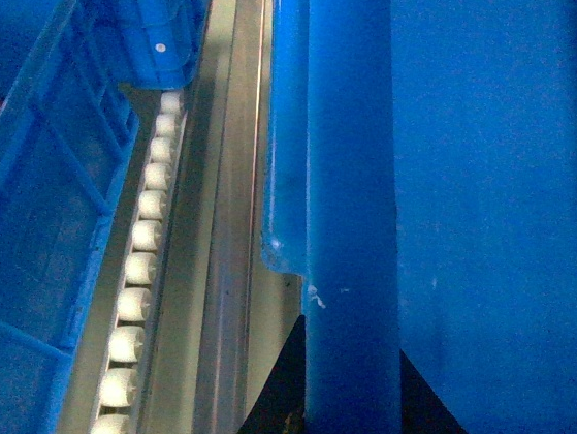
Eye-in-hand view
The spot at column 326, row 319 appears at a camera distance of 6.4 centimetres.
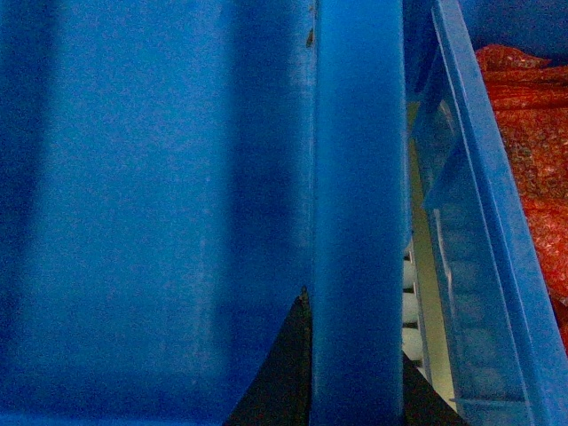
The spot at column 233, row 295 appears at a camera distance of 22.2 centimetres.
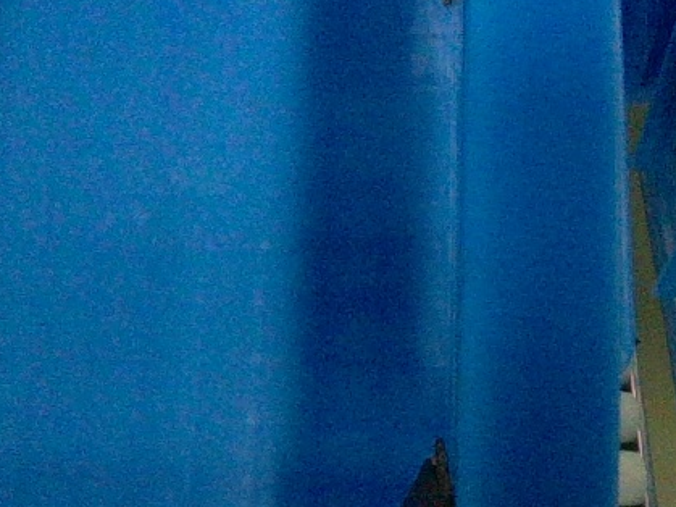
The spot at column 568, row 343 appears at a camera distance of 6.0 centimetres.
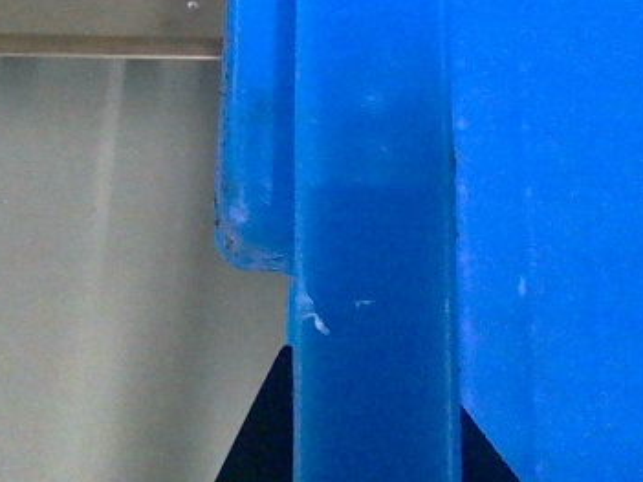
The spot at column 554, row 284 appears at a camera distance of 23.1 centimetres.
